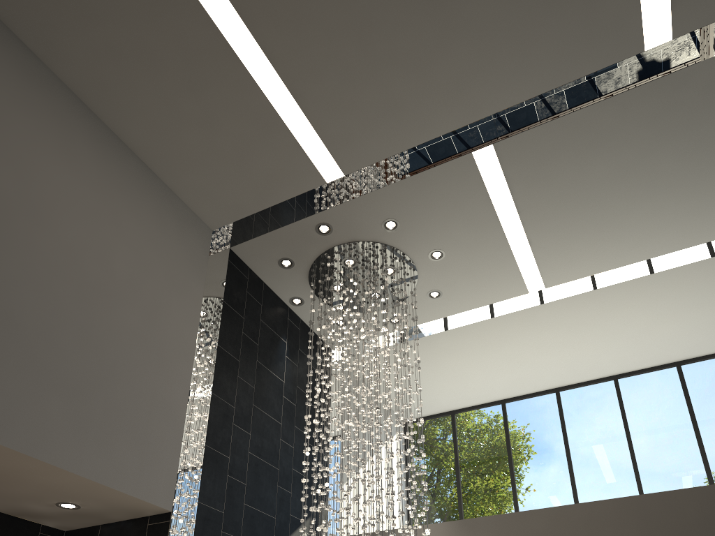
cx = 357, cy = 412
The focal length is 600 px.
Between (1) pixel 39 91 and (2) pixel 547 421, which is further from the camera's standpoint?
(2) pixel 547 421

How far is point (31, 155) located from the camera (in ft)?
14.8

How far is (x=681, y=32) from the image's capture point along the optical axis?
15.1ft

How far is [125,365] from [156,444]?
70cm

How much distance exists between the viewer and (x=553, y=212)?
6.26 metres

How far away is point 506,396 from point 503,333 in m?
1.85

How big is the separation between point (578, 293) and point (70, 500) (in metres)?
6.08

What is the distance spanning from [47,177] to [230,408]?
2546 millimetres

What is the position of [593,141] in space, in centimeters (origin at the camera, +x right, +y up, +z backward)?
(215, 247, -549)

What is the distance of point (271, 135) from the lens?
5433mm

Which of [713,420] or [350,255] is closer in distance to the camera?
[350,255]

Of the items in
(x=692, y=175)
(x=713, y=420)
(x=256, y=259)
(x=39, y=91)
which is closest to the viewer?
(x=39, y=91)

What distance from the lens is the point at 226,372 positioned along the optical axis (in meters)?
6.18

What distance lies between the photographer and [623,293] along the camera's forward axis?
7.44m

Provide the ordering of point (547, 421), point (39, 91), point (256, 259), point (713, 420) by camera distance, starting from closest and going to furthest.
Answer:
1. point (39, 91)
2. point (256, 259)
3. point (713, 420)
4. point (547, 421)

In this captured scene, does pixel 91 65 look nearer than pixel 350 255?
Yes

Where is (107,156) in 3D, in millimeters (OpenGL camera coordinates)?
(-2185, 2241, -5270)

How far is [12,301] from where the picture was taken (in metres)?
4.12

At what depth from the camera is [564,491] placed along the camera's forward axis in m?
8.87

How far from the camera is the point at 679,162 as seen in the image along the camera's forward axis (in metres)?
5.69

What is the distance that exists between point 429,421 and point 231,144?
6.06 meters

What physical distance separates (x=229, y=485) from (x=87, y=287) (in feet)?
7.22

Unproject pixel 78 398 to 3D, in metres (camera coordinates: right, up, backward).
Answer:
(-2.06, 0.11, -4.45)
